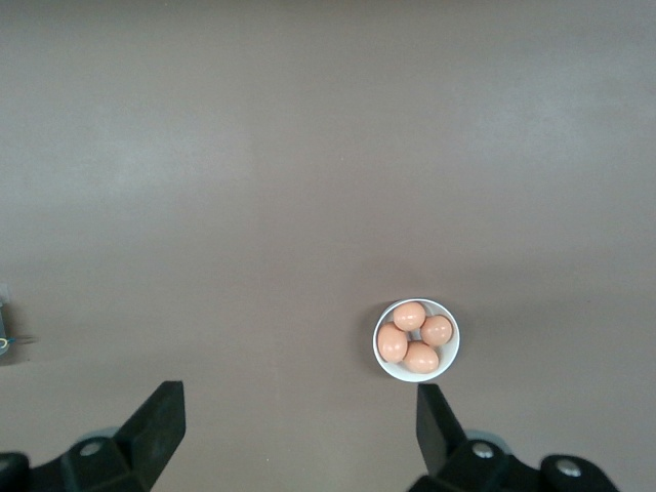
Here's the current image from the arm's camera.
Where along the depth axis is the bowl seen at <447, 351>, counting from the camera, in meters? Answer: 0.537 meters
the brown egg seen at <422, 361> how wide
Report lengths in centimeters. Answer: 4.2 centimeters
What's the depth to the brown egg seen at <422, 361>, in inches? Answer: 20.6 inches
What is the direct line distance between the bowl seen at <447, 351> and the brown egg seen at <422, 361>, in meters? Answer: 0.041 meters
